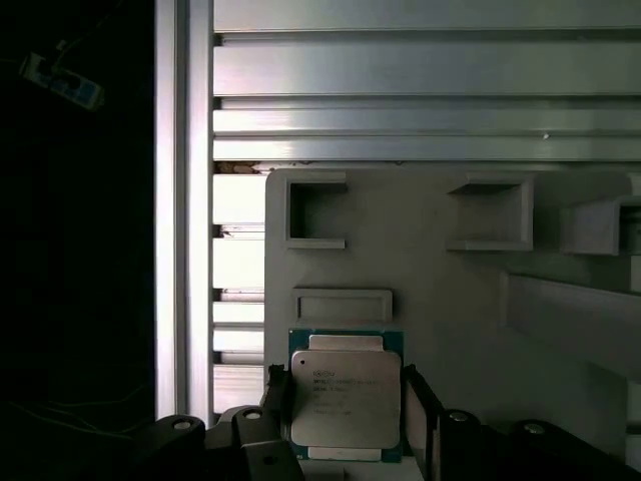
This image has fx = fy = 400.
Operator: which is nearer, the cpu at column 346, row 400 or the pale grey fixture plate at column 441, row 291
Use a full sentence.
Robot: In the comparison between the cpu at column 346, row 400 and the pale grey fixture plate at column 441, row 291, the closer to the camera is the cpu.
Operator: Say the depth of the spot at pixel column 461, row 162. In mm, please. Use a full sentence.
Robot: The spot at pixel column 461, row 162 lies at roughly 242 mm from the camera.
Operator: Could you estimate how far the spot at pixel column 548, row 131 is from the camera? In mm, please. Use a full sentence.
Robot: In camera coordinates, the spot at pixel column 548, row 131 has a depth of 239 mm.
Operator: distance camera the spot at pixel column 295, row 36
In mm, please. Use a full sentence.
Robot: By my estimate, the spot at pixel column 295, row 36 is 245 mm from the camera.
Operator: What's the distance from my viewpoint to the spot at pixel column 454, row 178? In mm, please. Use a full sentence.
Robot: The spot at pixel column 454, row 178 has a depth from the camera of 235 mm.
